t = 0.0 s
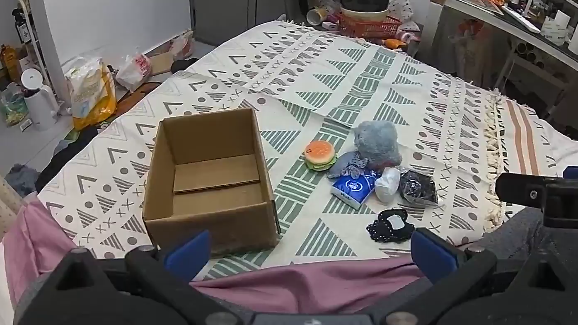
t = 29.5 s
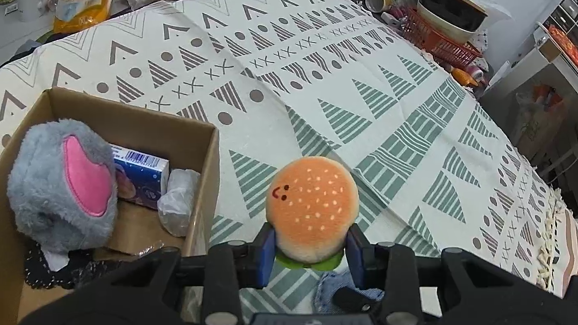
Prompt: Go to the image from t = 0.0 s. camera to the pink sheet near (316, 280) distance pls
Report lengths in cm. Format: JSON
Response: {"estimate_cm": 34.7}

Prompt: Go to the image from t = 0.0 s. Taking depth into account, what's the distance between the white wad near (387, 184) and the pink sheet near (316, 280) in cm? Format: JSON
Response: {"estimate_cm": 17.6}

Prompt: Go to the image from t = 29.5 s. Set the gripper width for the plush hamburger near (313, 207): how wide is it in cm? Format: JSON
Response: {"estimate_cm": 4.2}

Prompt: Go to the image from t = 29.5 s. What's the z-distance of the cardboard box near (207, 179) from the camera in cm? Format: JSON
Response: {"estimate_cm": 17.7}

